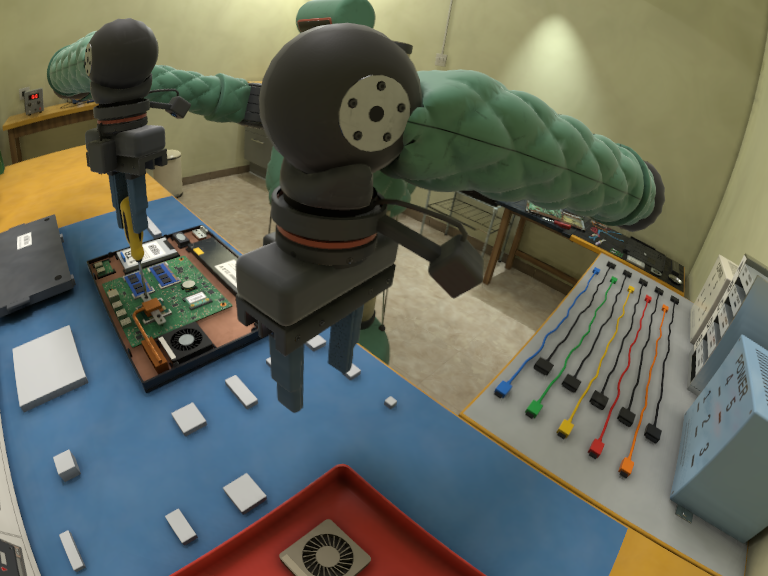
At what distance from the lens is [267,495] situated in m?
0.318

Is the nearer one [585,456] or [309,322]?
[309,322]

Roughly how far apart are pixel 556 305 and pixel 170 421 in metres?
2.304

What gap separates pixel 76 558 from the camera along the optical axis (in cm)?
20.2

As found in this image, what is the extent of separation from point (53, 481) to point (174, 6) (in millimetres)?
3324

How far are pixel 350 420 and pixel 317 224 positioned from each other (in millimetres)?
279

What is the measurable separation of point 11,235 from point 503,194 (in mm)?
930

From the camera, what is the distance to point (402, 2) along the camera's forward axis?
2.391m

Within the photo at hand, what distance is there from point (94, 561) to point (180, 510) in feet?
0.337

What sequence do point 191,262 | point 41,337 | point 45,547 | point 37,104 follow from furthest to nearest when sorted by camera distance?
point 37,104 > point 191,262 > point 41,337 > point 45,547

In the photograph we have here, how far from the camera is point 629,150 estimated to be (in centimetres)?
35.7

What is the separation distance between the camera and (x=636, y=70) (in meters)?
1.602

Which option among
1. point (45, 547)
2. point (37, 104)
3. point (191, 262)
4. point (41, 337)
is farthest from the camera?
point (37, 104)

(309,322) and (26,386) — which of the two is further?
(26,386)

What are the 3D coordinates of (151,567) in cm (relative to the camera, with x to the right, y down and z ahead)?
(-19.8, 23.8, 22.8)

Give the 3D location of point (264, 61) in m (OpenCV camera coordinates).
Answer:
(-1.099, -2.084, 3.040)

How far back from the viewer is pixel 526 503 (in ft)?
1.121

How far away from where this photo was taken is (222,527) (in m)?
0.280

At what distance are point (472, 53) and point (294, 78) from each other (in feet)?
8.605

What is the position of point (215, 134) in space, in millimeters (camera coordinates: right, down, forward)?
(-1512, -1377, 3076)

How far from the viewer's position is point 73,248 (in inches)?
23.76

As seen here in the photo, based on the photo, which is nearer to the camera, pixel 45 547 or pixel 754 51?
pixel 45 547

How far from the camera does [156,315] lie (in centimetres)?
46.2
